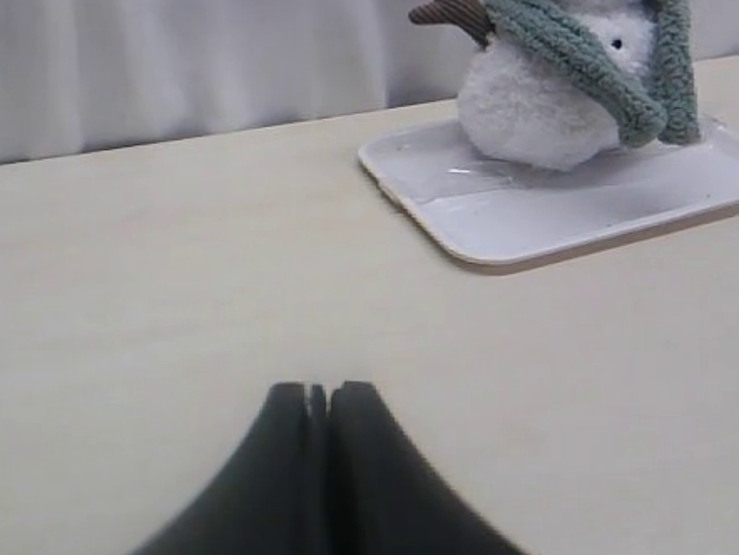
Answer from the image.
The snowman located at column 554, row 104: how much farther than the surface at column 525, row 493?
17.5 cm
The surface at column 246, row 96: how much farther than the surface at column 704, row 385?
26.3 cm
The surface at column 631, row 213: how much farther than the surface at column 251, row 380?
11.7 cm
